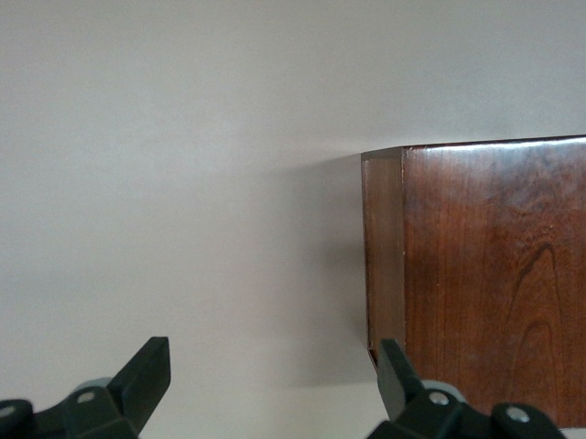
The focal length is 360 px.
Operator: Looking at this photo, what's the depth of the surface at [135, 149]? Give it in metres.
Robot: approx. 0.564 metres
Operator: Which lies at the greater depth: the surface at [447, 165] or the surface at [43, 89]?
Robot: the surface at [43, 89]
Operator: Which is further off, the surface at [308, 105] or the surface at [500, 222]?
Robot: the surface at [308, 105]
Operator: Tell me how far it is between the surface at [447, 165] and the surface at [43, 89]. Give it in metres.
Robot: approx. 0.596 metres
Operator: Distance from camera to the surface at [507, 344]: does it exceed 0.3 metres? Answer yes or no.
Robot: yes
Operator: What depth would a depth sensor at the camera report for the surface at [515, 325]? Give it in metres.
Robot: approx. 0.397 metres
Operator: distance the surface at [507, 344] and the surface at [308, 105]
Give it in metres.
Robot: approx. 0.423 metres
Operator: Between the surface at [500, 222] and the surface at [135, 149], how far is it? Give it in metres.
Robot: approx. 0.523 metres
